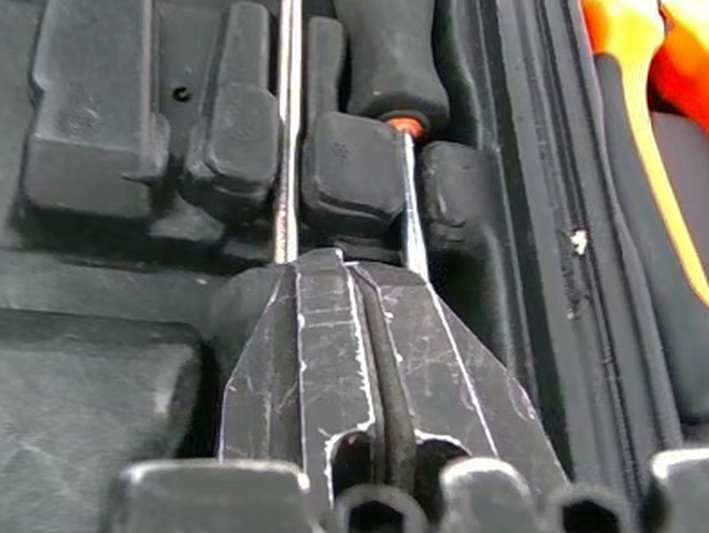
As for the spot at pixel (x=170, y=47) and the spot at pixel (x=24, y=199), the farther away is the spot at pixel (x=170, y=47).
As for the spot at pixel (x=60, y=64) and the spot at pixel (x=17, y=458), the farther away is the spot at pixel (x=60, y=64).
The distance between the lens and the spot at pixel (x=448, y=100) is 14 centimetres.
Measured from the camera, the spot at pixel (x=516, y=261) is 13 centimetres away.
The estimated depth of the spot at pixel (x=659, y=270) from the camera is 13 centimetres.
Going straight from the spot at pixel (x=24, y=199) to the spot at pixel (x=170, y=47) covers 4 centimetres.
